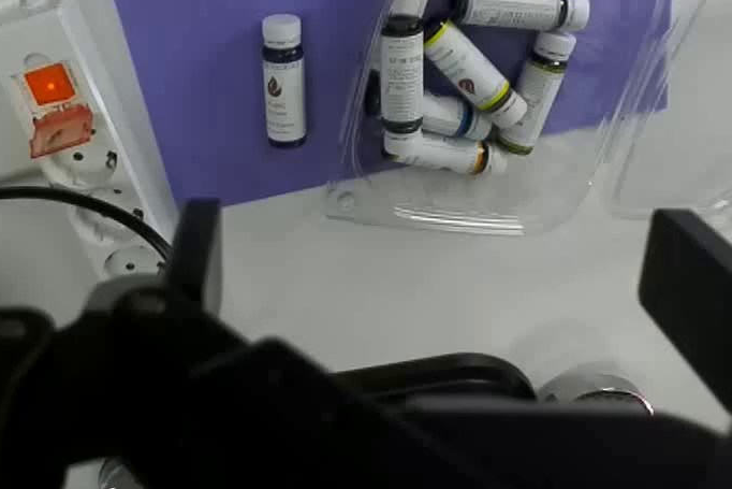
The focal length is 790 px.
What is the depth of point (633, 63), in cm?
49.3
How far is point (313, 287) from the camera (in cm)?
55.4
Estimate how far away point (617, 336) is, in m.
0.614
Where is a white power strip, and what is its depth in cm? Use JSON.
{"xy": [101, 168], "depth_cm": 46.2}
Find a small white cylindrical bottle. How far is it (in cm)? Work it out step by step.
Position in the image: (545, 66)
Edge pixels: (511, 152), (558, 33)
Span in pixels = sqrt((558 - 511)^2 + (152 - 33)^2) = 128 px
Real span: about 7.7 cm
Distance from the camera = focal length * real span / span in pixels = 790 * 7.7 / 128 = 47.5 cm
